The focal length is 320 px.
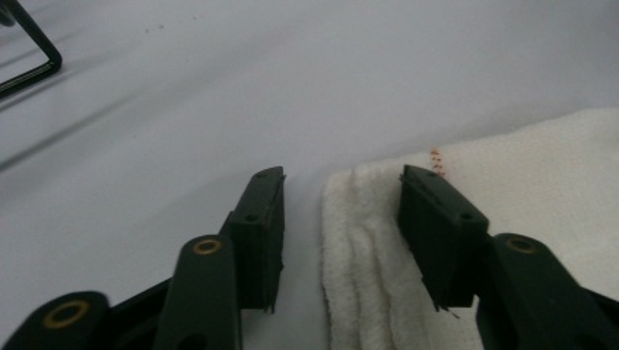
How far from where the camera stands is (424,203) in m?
0.079

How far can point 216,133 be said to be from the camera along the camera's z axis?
12.0 centimetres

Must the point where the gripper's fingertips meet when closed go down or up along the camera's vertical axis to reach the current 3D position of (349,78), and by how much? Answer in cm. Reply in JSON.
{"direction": "up", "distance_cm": 5.0}

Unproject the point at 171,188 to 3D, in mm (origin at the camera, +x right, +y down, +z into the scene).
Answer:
(-48, 5, 110)

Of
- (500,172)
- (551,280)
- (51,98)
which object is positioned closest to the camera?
(551,280)

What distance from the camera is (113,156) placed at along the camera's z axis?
0.368 feet

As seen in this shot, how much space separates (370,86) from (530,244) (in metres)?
0.092

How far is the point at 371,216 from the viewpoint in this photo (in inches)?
3.66

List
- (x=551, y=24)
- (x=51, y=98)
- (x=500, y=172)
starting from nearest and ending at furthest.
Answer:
(x=500, y=172)
(x=51, y=98)
(x=551, y=24)

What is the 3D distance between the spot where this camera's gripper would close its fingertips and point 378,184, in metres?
0.022

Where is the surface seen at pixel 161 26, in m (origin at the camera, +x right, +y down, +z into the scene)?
(-0.064, -0.064, 0.136)

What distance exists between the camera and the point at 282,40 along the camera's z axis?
0.142m

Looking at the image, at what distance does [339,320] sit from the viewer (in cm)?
8.7

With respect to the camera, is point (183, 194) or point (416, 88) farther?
point (416, 88)

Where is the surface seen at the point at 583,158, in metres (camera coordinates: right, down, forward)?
(0.086, -0.005, 0.099)

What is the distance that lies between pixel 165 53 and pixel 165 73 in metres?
0.010

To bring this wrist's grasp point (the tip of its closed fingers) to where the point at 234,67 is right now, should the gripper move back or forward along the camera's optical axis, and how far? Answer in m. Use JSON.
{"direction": "forward", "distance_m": 0.019}

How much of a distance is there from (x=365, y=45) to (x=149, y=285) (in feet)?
0.428

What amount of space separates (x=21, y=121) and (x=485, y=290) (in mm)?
153

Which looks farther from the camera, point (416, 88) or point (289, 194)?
point (416, 88)

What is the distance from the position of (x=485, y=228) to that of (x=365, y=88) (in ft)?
0.288

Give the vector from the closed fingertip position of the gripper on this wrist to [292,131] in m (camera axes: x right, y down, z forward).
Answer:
(-0.016, -0.024, 0.011)

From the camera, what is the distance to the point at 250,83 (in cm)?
13.1

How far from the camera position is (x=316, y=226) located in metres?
0.106

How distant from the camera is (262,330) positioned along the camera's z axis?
9.7 cm

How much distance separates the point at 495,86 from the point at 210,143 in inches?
5.14

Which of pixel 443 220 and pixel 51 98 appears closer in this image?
pixel 443 220
